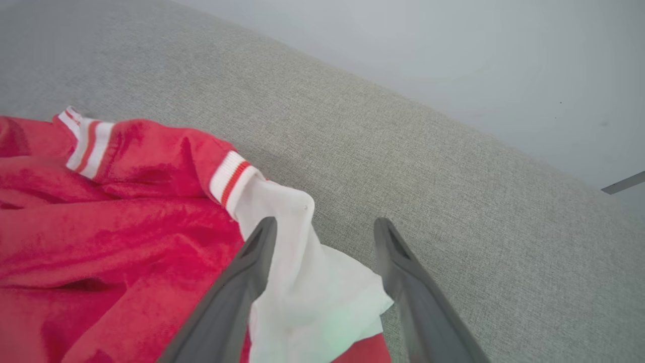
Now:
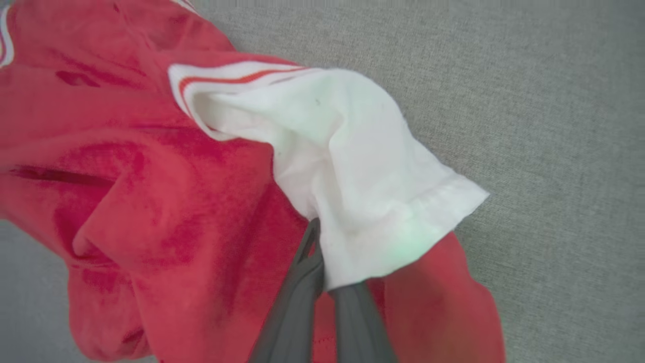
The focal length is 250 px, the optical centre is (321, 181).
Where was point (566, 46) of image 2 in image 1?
[590, 327]
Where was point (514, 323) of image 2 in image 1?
out of view
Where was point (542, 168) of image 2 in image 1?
out of view
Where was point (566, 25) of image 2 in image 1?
[591, 304]
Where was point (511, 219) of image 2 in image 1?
out of view
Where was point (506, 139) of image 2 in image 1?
out of view
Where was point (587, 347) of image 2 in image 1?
out of view
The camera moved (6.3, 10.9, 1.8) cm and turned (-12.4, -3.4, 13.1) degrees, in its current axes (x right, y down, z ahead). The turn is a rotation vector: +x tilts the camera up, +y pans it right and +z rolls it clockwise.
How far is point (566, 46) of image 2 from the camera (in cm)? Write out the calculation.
In image 1: (590, 327)
Lens distortion: too large to triangulate
Depth: about 15.3 cm
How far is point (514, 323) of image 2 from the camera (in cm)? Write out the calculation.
In image 1: out of view, so can't triangulate
Depth: about 12.6 cm
